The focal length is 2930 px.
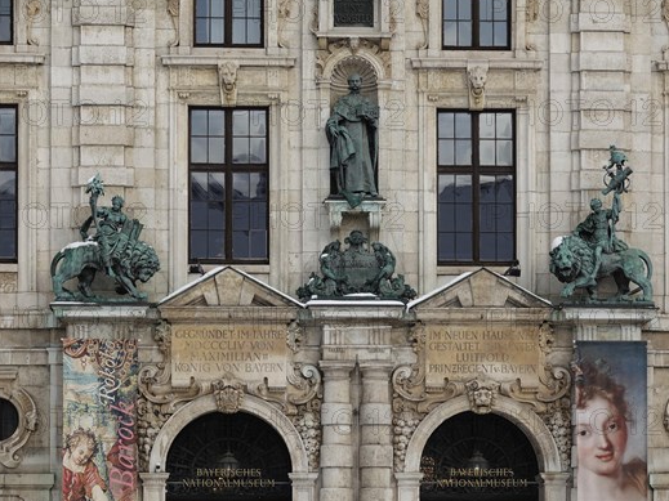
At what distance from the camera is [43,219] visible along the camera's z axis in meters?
45.1

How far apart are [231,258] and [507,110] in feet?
16.1

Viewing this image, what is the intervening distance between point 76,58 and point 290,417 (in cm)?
645

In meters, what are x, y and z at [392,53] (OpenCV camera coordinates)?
(0.90, -3.06, 45.46)

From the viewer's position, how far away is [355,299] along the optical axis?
44374mm

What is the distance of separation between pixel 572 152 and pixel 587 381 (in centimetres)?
365

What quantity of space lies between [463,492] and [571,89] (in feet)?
21.3

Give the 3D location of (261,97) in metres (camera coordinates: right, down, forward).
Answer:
(-1.14, -2.38, 45.38)

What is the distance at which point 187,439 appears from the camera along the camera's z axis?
148 ft

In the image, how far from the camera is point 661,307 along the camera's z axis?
45310 millimetres

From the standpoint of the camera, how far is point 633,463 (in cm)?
4441

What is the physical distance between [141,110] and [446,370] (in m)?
6.19

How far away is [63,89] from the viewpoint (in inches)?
1781

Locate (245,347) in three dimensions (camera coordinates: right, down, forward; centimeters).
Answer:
(-136, 147, 4467)

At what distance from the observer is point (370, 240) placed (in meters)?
45.1

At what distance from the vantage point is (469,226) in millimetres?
45612

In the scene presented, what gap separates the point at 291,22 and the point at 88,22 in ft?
10.3

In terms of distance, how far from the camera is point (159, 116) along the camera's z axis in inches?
1785
